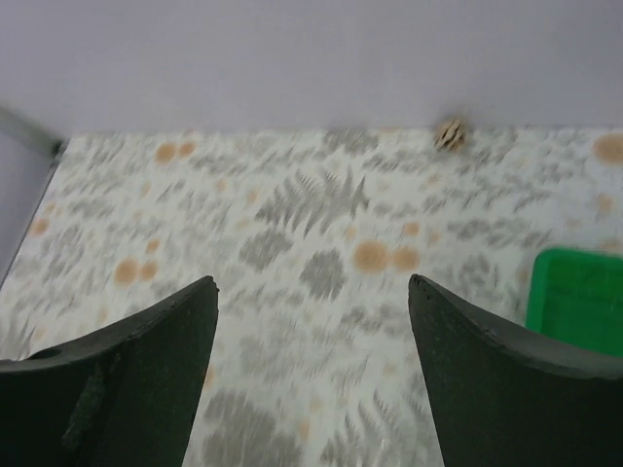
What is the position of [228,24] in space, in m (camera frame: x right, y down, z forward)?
(-0.091, -0.223, 0.395)

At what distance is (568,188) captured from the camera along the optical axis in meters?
0.41

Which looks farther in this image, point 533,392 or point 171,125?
point 171,125

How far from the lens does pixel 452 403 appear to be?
10.3cm

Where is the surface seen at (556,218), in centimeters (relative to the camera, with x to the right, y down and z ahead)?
(25.8, -2.1, 40.4)

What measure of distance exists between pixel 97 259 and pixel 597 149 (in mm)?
676

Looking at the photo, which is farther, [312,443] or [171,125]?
[171,125]

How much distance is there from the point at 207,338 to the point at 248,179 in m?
0.43

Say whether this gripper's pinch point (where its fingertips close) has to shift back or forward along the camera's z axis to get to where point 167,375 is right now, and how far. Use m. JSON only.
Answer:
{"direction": "back", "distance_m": 0.050}

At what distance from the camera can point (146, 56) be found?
465 millimetres

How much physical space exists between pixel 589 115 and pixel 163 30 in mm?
482

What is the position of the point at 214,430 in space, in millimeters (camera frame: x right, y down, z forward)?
(-115, 220, 431)

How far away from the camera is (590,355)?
73 mm

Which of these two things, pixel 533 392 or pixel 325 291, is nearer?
pixel 533 392

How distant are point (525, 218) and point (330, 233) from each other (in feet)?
0.72

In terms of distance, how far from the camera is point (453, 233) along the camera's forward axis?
431mm

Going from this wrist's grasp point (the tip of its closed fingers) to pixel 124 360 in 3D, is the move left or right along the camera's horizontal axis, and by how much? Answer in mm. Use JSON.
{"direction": "left", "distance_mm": 37}

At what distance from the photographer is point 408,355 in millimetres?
400

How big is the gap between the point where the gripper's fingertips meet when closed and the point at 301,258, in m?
0.33

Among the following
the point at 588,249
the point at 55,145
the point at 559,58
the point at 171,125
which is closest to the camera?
the point at 559,58

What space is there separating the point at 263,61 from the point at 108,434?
437 mm

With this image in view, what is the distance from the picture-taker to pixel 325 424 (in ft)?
1.31

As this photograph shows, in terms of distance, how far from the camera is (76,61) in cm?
50.0

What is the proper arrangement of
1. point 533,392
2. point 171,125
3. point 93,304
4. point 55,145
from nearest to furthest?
1. point 533,392
2. point 93,304
3. point 171,125
4. point 55,145

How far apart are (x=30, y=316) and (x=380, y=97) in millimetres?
602

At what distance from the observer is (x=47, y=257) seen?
613 mm

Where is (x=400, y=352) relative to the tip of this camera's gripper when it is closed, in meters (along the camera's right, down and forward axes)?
(0.092, 0.102, 0.253)
